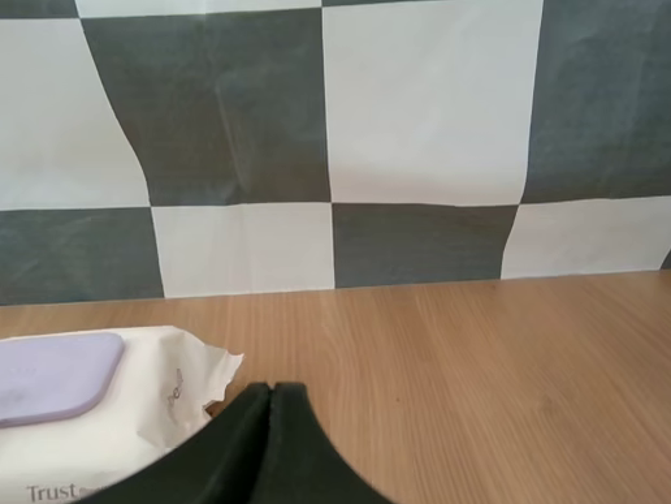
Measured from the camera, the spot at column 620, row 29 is 37 centimeters away.
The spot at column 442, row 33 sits 35 centimeters from the camera.
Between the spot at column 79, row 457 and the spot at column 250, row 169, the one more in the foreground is the spot at column 79, row 457.
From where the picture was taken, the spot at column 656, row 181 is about 42 centimeters away.
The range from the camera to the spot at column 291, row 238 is 45 centimeters.
